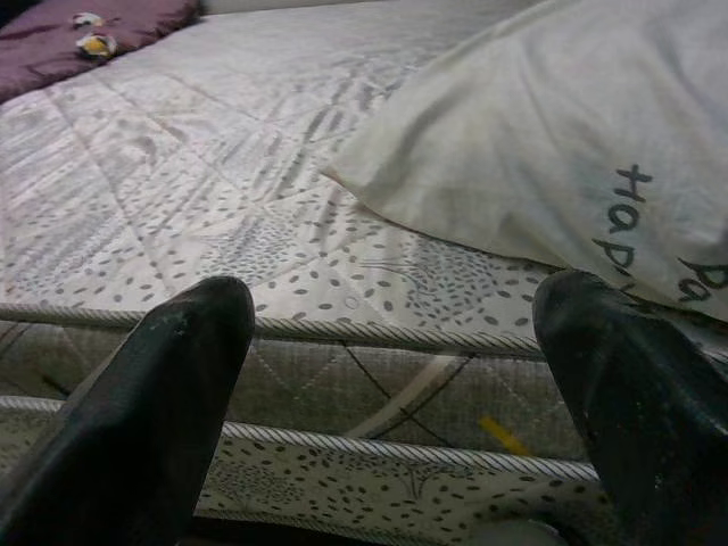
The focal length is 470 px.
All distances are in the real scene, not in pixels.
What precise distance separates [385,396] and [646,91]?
211mm

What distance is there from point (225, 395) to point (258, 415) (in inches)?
8.96

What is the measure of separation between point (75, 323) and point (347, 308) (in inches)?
7.36

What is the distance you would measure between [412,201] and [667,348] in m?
0.28

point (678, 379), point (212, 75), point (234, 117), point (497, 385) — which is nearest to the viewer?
point (678, 379)

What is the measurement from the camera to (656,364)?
0.06 meters

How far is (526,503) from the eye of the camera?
296 mm

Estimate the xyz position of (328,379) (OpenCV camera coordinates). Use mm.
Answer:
(-23, 64, 279)

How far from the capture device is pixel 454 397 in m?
0.27

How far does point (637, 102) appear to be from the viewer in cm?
22.7

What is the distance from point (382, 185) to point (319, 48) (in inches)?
27.55

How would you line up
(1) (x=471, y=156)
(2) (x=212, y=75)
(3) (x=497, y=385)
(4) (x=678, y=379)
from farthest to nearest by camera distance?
(2) (x=212, y=75) > (1) (x=471, y=156) > (3) (x=497, y=385) > (4) (x=678, y=379)

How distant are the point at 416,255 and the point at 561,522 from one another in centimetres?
20.1

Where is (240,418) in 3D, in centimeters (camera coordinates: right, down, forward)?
(-8.3, 9.6, 30.6)

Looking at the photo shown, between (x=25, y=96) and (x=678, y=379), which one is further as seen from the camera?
(x=25, y=96)

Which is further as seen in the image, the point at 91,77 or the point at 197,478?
the point at 91,77

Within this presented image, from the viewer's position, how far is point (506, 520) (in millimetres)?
313

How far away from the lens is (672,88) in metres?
0.22

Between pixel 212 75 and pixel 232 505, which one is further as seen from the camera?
pixel 212 75

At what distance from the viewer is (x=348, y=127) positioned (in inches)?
21.64

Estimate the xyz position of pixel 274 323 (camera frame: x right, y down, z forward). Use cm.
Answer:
(-5.7, 3.2, 28.6)

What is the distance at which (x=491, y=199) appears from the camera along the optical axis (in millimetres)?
290

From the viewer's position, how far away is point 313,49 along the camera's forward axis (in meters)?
0.92
